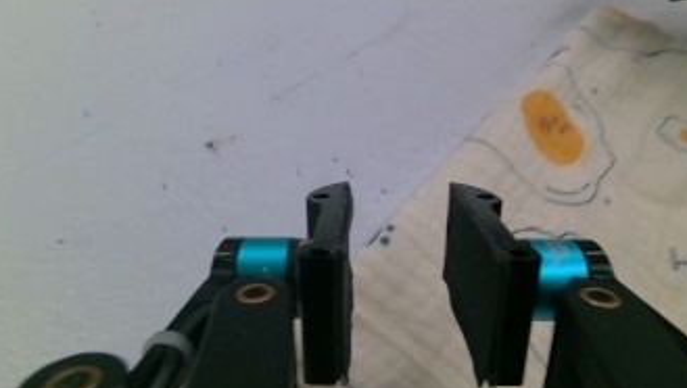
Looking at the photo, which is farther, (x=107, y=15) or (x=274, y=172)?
(x=107, y=15)

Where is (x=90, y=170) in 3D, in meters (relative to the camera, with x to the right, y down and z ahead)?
(-0.099, -0.009, 0.180)

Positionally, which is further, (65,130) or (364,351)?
(65,130)

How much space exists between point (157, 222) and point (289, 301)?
114mm

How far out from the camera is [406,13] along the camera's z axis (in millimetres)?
279

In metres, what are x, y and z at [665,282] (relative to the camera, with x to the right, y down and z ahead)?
(0.122, 0.034, 0.167)

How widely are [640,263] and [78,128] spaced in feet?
0.768

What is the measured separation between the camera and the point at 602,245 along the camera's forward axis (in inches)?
6.89

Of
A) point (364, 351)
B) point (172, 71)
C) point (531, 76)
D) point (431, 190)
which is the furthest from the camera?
point (531, 76)

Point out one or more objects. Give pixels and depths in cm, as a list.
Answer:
- cloth [642,190]: 19.7 cm

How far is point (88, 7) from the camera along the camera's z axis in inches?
9.92

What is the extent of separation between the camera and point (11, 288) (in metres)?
0.146

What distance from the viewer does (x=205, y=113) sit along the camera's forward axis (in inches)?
8.08

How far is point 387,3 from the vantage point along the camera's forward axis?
28.4cm

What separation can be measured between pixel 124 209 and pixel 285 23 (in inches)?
5.67

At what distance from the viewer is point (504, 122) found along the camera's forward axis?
0.710 ft

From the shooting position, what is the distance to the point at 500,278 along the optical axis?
0.227 ft

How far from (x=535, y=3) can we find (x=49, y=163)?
300 mm
